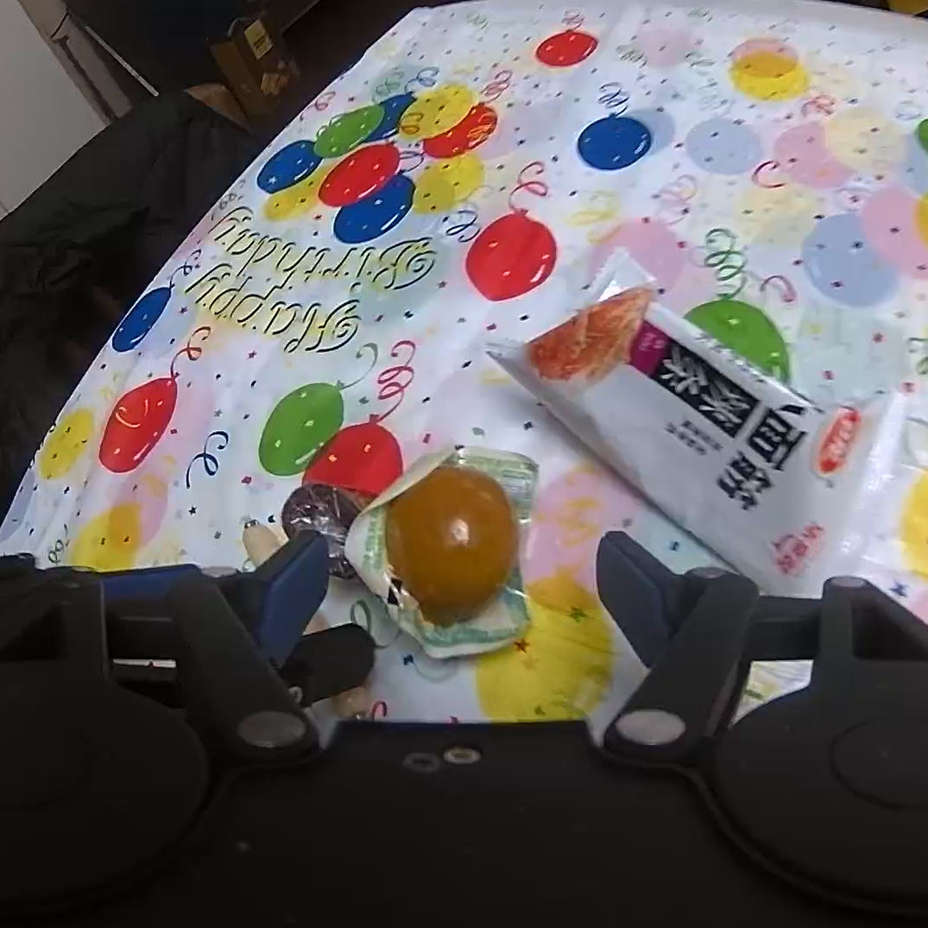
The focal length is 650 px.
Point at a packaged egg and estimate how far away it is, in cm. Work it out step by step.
Pixel: (436, 547)
Opposite edges: (432, 655), (444, 452)
Apparent size = √((444 - 432)² + (655 - 452)²) = 203 px
Actual size ≈ 5.9 cm
Distance = focal length × actual size / apparent size = 650 × 5.9 / 203 = 18.9 cm
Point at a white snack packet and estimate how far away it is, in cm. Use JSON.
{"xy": [772, 477], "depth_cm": 15.9}
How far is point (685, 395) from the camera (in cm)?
17.0
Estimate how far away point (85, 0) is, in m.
1.535
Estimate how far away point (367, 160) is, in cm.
34.3
